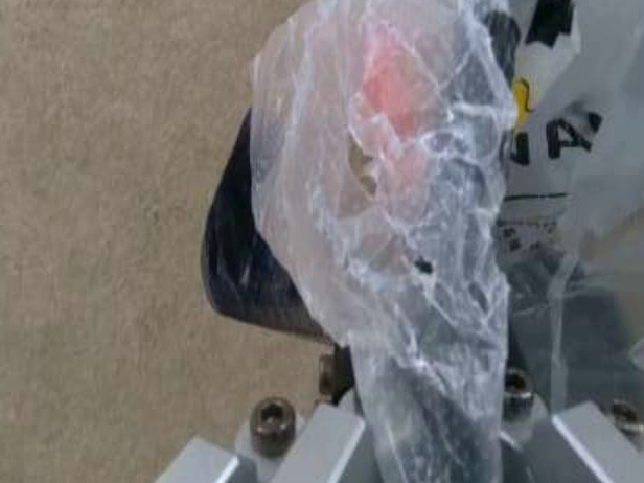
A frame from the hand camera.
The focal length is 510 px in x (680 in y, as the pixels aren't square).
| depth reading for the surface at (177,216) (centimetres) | 47.1 |
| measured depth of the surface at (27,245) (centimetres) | 44.6 |
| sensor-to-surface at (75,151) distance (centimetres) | 47.6 |
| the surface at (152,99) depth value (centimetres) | 49.6 |
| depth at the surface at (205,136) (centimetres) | 49.1 |
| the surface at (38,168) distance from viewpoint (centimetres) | 46.7 |
